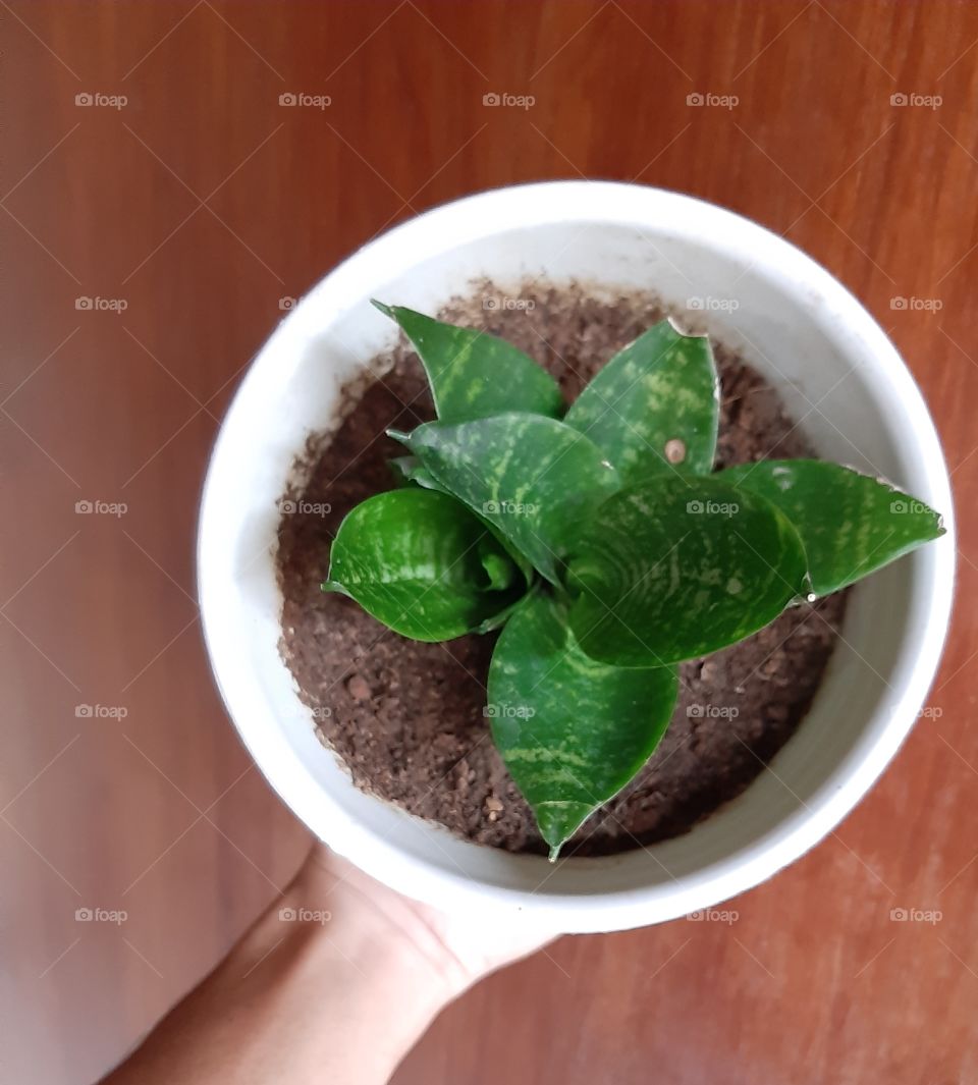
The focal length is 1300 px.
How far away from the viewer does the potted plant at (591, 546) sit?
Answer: 11.3 inches
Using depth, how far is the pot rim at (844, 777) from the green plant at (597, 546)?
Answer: 3.2 inches
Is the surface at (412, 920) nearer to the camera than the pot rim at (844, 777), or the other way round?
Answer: the pot rim at (844, 777)
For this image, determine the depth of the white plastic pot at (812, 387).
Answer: 13.0 inches
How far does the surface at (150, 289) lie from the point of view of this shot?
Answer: 16.4 inches
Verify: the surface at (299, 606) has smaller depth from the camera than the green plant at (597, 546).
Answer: no
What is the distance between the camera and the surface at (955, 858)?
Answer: 16.1 inches
